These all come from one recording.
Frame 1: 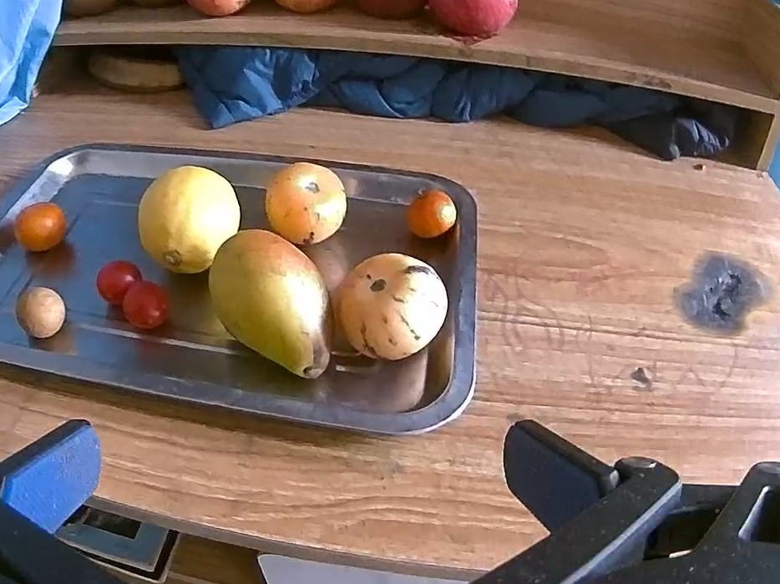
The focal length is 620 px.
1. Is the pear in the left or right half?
left
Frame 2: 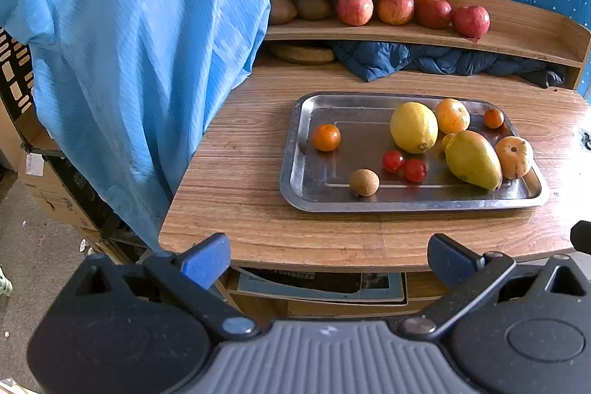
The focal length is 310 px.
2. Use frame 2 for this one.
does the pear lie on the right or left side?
right
